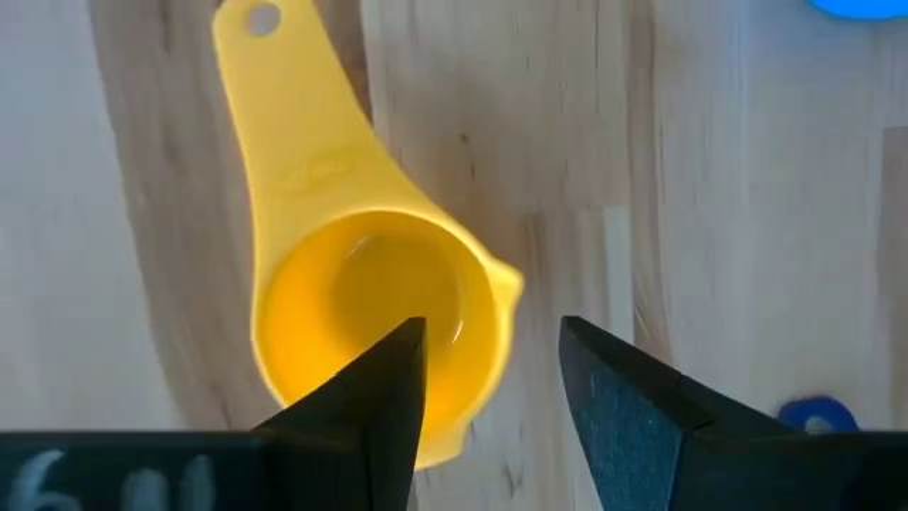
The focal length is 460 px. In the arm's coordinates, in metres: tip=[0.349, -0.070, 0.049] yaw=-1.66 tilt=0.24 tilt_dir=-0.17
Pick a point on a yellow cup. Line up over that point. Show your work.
Yellow cup: at (372, 320)
Where the gripper would land: (491, 319)
Error right in the picture ≈ -0.040 m
Error up in the picture ≈ -0.009 m
Picture right, in the arm's axes = (cos(yaw), sin(yaw)) = (cos(-1.66), sin(-1.66)) = (-0.089, -0.996)
Picture up, in the arm's axes = (-sin(yaw), cos(yaw)) = (0.996, -0.089)
Move = error right × picture right + error up × picture up = -0.040 × (-0.089, -0.996) + (-0.009) × (0.996, -0.089) = (-0.005, 0.041) m
New position = tip + move = (0.349, -0.070) + (-0.005, 0.041) = (0.344, -0.029) m
Length of the move = √((-0.005)² + 0.041²) = 0.041 m
Lined up before moving (within 0.02 m)? 0.041 ≥ 0.02, so no
